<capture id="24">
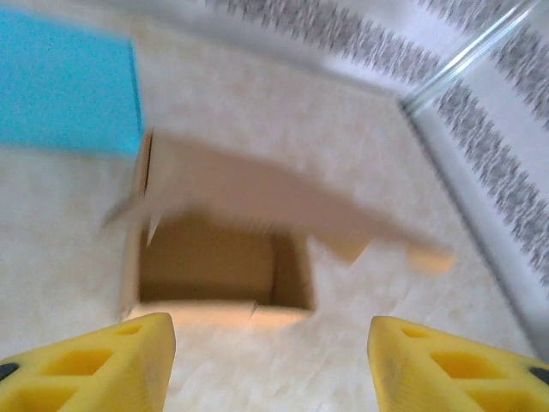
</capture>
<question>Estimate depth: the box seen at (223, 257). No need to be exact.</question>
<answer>around 32 cm</answer>
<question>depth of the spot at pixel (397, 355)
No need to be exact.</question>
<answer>around 7 cm</answer>
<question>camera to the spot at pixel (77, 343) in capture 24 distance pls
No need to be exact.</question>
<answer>around 7 cm</answer>
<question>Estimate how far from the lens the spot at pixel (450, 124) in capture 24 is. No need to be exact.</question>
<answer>around 72 cm</answer>
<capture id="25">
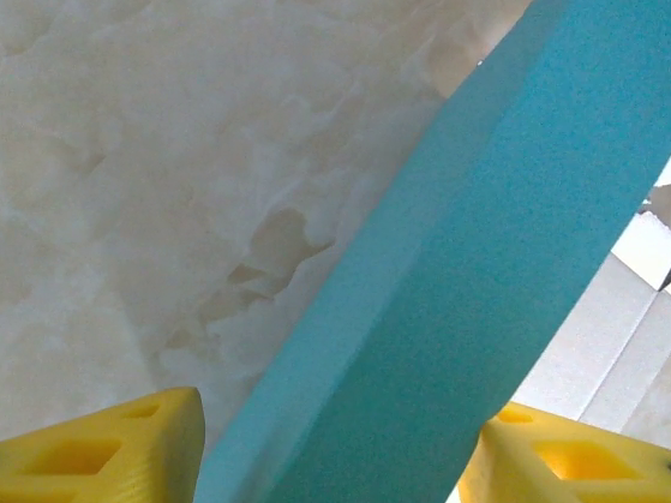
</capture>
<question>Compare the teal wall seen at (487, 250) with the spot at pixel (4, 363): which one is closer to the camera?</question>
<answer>the teal wall seen at (487, 250)</answer>
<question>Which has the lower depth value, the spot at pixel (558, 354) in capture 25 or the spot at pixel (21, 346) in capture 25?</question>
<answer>the spot at pixel (21, 346) in capture 25</answer>
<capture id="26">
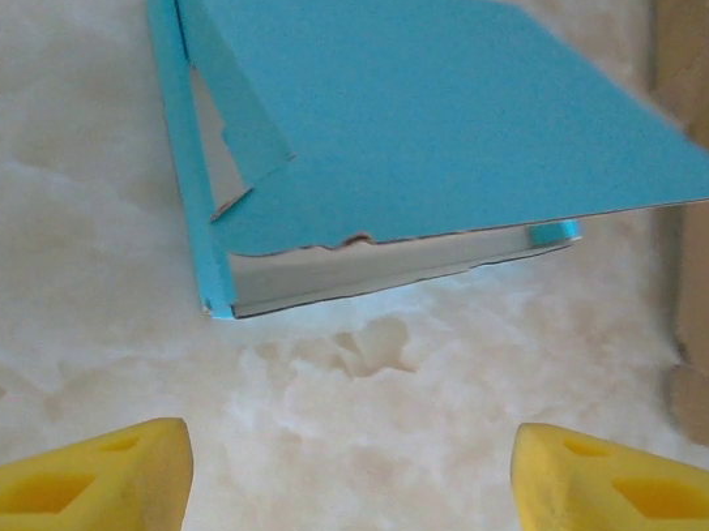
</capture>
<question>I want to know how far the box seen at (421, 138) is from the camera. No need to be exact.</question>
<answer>around 14 cm</answer>
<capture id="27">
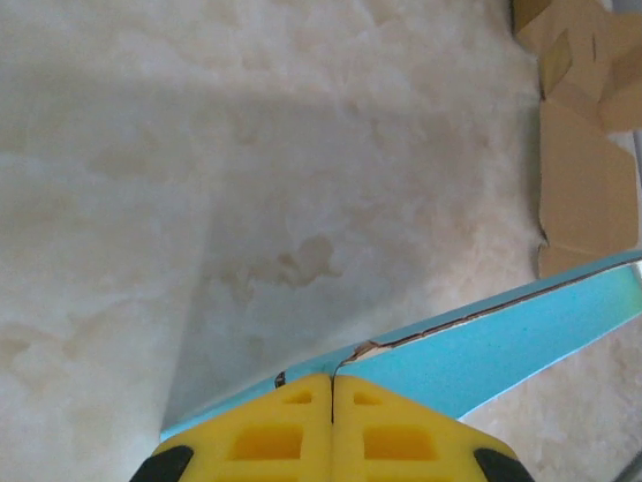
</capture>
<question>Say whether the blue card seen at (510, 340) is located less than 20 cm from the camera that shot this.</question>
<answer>yes</answer>
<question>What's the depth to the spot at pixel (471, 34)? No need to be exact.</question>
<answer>around 40 cm</answer>
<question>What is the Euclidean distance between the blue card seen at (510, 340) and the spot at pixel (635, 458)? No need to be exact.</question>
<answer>around 53 cm</answer>
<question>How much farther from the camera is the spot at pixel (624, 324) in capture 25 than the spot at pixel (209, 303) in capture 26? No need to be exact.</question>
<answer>6 cm</answer>
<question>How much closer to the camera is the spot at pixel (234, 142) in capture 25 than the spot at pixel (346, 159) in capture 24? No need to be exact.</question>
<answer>34 cm</answer>
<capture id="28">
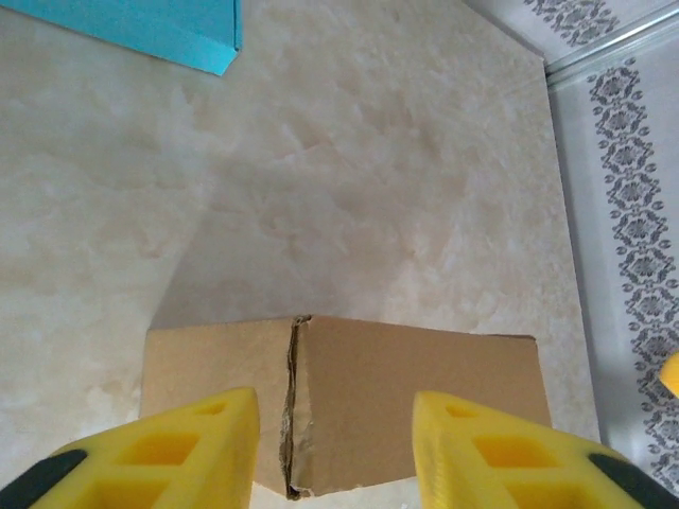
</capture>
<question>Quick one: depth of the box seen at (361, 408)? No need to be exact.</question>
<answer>around 13 cm</answer>
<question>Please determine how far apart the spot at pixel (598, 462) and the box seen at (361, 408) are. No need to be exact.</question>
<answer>around 8 cm</answer>
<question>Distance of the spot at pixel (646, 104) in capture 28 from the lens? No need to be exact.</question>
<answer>around 64 cm</answer>
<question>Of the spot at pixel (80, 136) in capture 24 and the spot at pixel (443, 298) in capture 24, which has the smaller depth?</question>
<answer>the spot at pixel (80, 136) in capture 24</answer>
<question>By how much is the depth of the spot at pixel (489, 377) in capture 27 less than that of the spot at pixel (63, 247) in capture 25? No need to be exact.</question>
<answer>3 cm</answer>
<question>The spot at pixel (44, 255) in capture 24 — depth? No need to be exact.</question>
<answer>around 25 cm</answer>
